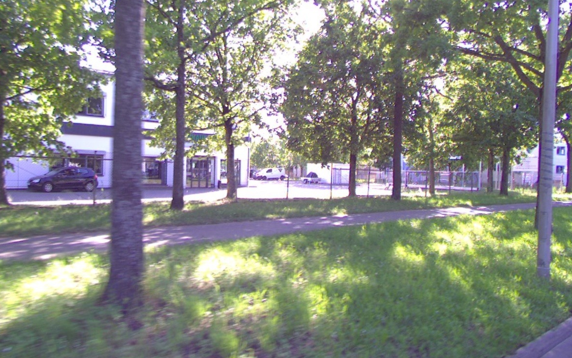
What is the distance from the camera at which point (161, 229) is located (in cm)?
1006

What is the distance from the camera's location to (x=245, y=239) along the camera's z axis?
882cm

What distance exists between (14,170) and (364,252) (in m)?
11.4

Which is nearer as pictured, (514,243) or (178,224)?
(514,243)

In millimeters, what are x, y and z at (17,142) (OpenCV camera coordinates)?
(-7856, -1013, 13320)

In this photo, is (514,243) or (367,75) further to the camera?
(367,75)

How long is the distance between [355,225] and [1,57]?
32.1 feet

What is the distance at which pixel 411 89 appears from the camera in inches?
920

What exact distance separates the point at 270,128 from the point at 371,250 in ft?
40.2

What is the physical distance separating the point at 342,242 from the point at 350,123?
15.7 meters

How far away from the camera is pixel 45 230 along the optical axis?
8.84 metres

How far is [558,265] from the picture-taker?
781cm

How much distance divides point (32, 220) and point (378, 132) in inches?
698

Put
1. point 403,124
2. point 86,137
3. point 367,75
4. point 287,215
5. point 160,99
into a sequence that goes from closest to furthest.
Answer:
point 287,215 < point 160,99 < point 367,75 < point 403,124 < point 86,137

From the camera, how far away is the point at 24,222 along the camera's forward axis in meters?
9.18

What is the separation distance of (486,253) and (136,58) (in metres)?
6.77

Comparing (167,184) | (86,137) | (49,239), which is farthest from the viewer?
(167,184)

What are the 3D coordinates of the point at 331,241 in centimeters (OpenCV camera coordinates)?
(81, 110, 902)

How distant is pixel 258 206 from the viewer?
15426 mm

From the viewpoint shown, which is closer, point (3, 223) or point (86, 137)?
point (3, 223)

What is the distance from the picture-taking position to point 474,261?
7650 mm

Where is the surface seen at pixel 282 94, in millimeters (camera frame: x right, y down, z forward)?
(-207, -3442, 20617)

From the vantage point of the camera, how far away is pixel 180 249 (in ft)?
23.9
